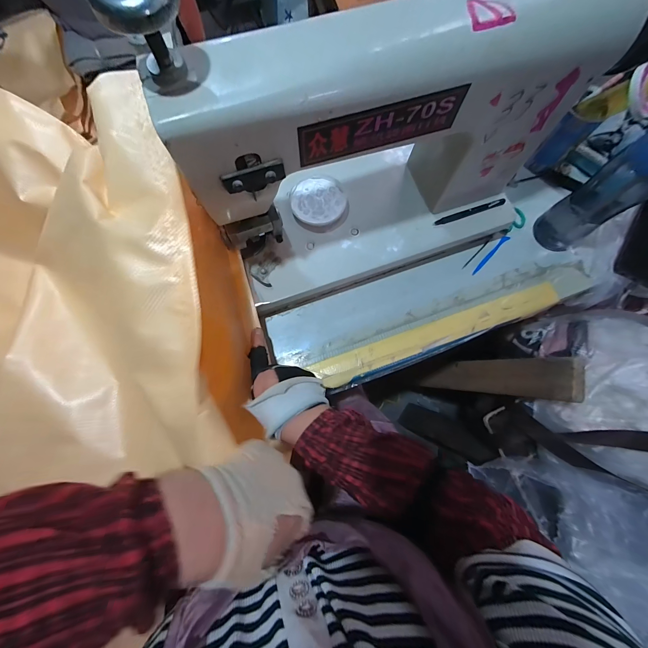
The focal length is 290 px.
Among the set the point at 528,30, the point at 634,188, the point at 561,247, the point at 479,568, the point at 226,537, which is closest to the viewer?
the point at 226,537

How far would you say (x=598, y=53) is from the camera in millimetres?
278

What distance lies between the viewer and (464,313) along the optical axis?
0.484 metres

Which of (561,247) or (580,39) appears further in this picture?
(561,247)

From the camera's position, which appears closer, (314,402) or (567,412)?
(314,402)

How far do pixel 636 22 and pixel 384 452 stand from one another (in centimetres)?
47.1

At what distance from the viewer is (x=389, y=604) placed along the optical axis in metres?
0.196

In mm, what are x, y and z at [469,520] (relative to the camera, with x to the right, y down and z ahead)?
(131, 176, 258)

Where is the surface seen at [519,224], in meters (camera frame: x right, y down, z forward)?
(0.355, -0.181, 0.522)

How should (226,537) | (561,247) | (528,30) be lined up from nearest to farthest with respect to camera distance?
(226,537) < (528,30) < (561,247)

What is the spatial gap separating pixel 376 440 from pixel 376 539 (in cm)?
8.8

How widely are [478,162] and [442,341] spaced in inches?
10.11

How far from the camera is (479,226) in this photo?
18.38 inches

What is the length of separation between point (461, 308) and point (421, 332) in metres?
0.085

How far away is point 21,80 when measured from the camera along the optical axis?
952 millimetres

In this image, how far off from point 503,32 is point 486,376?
57.6 centimetres

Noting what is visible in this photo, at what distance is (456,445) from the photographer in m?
0.769

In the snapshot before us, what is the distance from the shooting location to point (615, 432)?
0.487 metres

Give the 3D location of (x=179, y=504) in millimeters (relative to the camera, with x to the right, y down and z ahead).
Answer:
(-88, 110, 174)

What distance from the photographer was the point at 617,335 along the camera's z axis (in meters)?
0.538

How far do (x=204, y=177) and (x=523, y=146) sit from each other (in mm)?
402

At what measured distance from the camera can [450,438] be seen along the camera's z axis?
0.809m

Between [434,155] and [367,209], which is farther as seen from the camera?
[367,209]
